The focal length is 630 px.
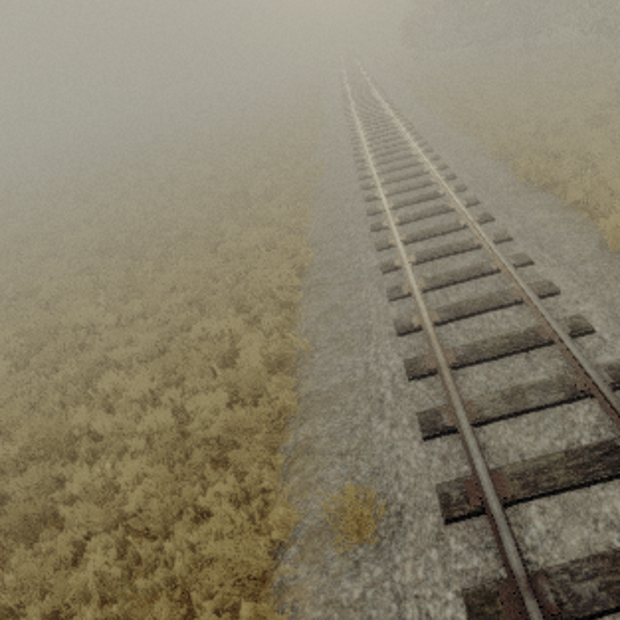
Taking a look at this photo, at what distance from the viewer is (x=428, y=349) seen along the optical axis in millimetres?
8944

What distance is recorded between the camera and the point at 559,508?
5.93 meters

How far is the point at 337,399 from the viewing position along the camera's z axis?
8835 millimetres

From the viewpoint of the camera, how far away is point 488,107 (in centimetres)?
2446

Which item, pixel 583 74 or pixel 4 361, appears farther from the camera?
pixel 583 74

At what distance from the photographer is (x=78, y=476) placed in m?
9.22

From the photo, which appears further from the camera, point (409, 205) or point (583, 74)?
point (583, 74)

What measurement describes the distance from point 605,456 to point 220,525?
412 centimetres

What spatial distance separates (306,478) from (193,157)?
93.8ft

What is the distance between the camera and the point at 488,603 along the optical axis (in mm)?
5310

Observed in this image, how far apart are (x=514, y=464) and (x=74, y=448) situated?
22.7ft

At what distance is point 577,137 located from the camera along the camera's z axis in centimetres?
1682

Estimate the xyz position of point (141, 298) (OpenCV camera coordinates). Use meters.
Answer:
(-3.82, -0.38, 15.12)

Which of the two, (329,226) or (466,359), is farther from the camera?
(329,226)

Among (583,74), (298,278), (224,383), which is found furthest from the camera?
(583,74)

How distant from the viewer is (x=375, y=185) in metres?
17.1

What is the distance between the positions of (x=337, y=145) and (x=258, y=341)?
50.8ft

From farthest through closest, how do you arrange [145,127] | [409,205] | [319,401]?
[145,127], [409,205], [319,401]

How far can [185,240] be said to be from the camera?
18.9 meters

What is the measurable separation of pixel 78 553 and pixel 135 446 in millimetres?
1608

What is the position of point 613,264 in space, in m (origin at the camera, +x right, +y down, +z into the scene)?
(4.88, -0.75, 9.83)

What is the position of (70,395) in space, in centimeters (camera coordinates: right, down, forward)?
(-418, 139, 1199)
